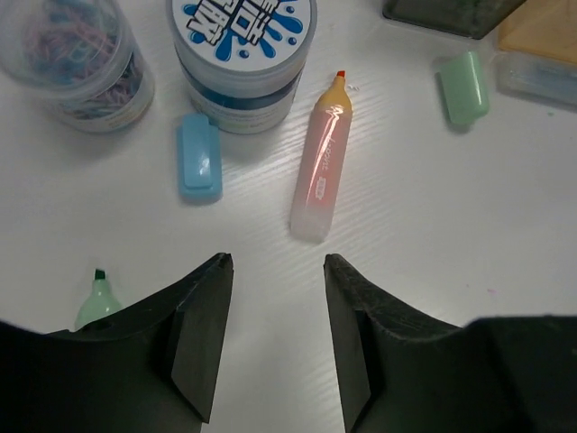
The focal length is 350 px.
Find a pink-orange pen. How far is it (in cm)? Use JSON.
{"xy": [327, 135], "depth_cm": 20.4}
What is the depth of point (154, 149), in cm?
20.4
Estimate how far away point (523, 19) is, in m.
0.21
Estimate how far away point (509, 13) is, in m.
0.21
